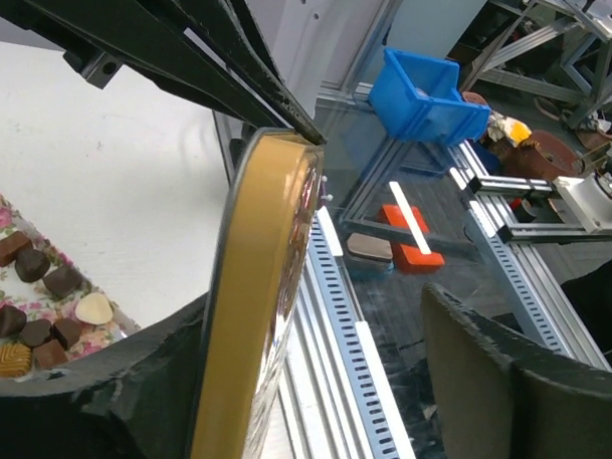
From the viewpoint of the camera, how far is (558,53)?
3508 mm

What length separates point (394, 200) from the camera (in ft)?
2.508

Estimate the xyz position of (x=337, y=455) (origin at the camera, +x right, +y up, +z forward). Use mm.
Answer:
(34, -242, 459)

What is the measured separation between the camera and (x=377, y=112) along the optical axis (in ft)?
3.025

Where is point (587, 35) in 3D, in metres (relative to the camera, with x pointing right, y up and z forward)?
(2.240, 1.545, 3.325)

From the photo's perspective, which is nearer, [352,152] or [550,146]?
[352,152]

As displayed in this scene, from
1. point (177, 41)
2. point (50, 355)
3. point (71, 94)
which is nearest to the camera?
point (177, 41)

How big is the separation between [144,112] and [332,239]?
0.340 metres

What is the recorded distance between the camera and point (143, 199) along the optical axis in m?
0.576

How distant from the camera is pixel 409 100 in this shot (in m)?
0.826

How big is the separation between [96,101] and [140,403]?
674mm

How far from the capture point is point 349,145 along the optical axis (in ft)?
2.679

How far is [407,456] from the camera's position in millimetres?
483

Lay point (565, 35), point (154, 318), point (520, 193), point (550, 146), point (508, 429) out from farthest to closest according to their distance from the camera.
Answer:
point (565, 35), point (550, 146), point (520, 193), point (154, 318), point (508, 429)

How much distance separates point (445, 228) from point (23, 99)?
674 millimetres

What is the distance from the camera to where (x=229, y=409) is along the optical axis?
8.6 centimetres

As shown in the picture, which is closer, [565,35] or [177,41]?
[177,41]

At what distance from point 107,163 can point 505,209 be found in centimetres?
73.3

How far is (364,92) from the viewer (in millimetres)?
949

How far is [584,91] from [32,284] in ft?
14.357

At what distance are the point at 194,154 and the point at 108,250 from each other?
20.7 centimetres

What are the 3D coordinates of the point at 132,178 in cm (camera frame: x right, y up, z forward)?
(-22.8, 6.7, 59.0)
